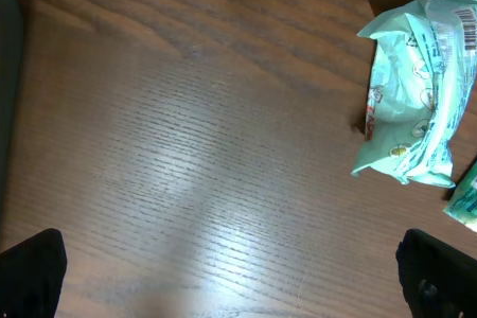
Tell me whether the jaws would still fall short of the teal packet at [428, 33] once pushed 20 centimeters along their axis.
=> No.
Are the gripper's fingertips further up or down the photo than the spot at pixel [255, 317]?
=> Up.
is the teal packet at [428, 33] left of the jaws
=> No.
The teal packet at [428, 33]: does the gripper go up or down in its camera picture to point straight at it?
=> up
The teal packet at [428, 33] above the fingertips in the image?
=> Yes.
